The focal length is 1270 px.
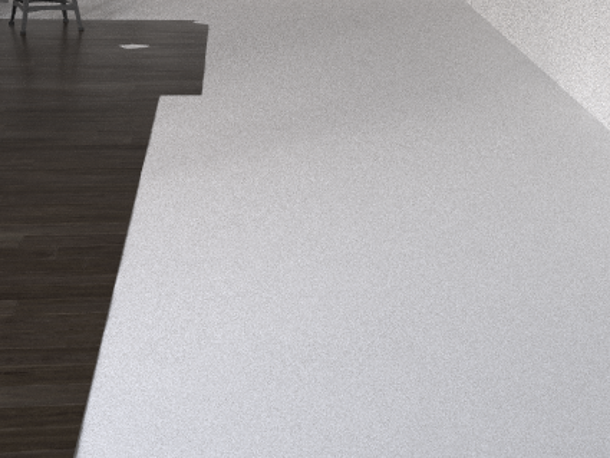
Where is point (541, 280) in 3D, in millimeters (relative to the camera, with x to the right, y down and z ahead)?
(726, 162, 3907)

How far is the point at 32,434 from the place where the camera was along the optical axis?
3045mm

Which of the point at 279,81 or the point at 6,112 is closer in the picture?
the point at 6,112

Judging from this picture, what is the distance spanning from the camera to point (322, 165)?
5.07 meters

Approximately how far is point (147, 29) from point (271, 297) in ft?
14.2

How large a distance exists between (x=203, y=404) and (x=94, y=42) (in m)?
4.59

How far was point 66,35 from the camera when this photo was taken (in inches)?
299

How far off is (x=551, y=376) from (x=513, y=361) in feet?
0.42

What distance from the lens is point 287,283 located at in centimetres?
390

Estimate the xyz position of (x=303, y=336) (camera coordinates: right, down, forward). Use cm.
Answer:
(0, 29, 354)

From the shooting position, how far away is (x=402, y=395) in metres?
3.20

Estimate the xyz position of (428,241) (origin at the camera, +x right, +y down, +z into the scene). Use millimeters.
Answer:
(408, 44, 4238)

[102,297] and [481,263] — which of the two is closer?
[102,297]

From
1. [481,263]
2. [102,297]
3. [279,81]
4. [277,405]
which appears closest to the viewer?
[277,405]

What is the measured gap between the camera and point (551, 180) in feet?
16.1

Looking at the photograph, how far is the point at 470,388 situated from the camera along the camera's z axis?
323 cm

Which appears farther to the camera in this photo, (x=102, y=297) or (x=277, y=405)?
(x=102, y=297)

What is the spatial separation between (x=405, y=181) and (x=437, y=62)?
7.46 ft

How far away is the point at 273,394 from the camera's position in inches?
127

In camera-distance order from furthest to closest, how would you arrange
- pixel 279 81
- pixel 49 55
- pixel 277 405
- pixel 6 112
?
pixel 49 55, pixel 279 81, pixel 6 112, pixel 277 405

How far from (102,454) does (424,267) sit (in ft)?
4.53

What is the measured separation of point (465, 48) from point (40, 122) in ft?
9.08

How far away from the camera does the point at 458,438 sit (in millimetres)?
2992
